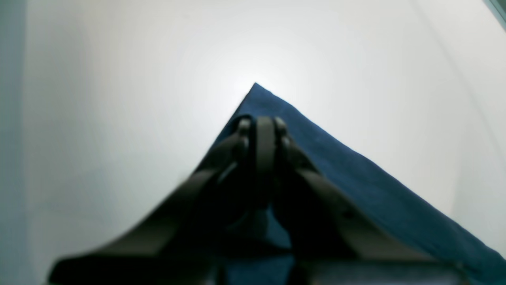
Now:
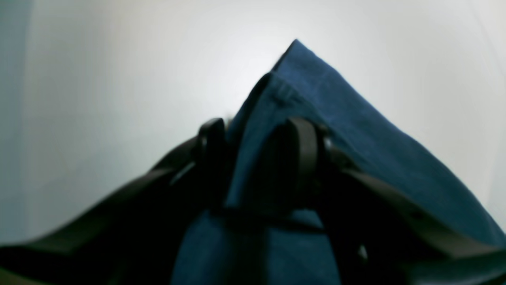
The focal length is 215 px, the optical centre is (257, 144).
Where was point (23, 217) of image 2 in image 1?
[25, 253]
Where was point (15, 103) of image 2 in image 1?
[18, 154]
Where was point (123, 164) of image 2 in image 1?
[111, 200]
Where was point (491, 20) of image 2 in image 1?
[441, 43]
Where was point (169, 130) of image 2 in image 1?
[151, 167]
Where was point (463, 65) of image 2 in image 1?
[416, 86]
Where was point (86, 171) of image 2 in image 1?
[79, 208]
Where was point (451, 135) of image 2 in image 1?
[409, 150]
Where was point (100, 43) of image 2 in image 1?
[90, 98]
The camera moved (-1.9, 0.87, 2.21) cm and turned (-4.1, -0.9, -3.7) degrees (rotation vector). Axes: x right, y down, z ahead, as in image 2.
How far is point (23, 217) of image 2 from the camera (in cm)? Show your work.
Match in image 1: (25, 253)
Lens distortion: too large to triangulate
Estimated depth ≈ 10.0 cm
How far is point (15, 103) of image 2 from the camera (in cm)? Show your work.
Match in image 1: (18, 154)
Lens distortion: too large to triangulate
Estimated depth ≈ 10.6 cm
